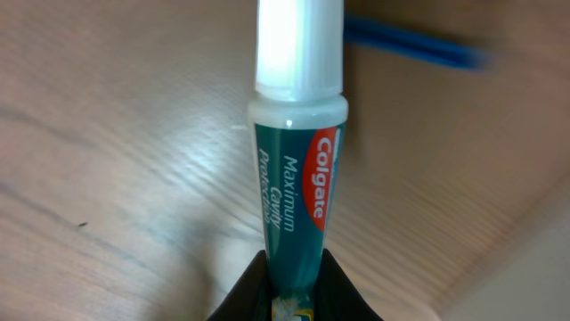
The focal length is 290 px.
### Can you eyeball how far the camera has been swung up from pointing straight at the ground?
around 21°

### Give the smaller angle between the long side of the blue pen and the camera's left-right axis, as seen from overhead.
around 12°

